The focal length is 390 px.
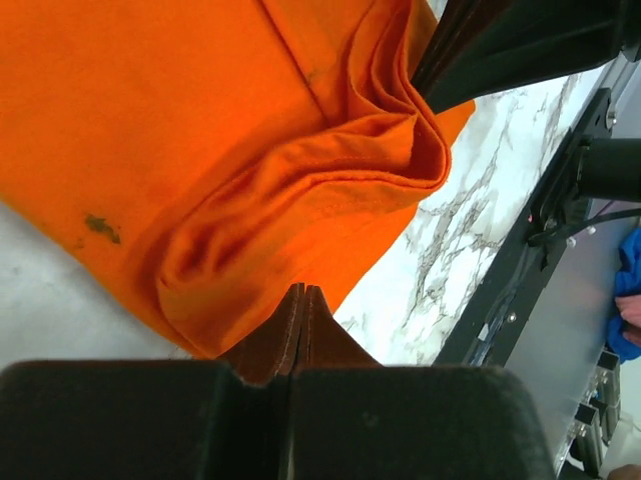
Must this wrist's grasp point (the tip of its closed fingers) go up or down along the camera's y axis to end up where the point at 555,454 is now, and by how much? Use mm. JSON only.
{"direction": "down", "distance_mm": 321}

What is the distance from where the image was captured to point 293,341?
9.1 centimetres

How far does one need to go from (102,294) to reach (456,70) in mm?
160

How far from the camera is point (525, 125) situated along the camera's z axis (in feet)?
1.071

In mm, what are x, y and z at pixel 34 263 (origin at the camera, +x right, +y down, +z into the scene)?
(-89, 6, 119)

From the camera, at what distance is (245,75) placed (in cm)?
14.7

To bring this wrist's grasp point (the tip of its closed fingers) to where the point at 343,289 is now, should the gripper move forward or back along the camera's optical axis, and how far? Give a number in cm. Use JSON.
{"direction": "forward", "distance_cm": 5.0}

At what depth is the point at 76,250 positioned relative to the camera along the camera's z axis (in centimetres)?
11.5

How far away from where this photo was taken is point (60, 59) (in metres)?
0.108

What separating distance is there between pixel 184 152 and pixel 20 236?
0.182 feet

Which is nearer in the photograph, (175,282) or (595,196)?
(175,282)

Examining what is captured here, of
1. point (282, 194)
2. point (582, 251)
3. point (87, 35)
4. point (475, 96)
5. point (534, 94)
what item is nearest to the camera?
point (87, 35)

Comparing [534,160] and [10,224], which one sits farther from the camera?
[534,160]

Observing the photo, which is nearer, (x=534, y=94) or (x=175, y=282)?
(x=175, y=282)

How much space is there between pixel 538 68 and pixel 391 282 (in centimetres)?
13.6

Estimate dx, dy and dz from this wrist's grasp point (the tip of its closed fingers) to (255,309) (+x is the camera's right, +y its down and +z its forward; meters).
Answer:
(-0.021, 0.007, 0.009)

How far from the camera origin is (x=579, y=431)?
0.680m

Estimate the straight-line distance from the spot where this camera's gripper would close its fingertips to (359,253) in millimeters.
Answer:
56

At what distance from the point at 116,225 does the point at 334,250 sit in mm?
92

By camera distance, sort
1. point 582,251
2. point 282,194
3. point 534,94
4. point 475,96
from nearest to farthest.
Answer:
point 282,194, point 475,96, point 534,94, point 582,251

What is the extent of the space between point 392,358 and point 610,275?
0.567 m

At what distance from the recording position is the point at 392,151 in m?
0.158

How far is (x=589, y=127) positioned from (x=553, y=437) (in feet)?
1.525

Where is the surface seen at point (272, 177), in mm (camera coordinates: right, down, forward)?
(-19, -25, 148)

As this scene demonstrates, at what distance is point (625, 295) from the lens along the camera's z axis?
2.193 feet

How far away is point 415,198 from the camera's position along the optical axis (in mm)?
167

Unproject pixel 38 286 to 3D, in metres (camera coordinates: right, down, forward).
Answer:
(-0.089, 0.013, 0.121)
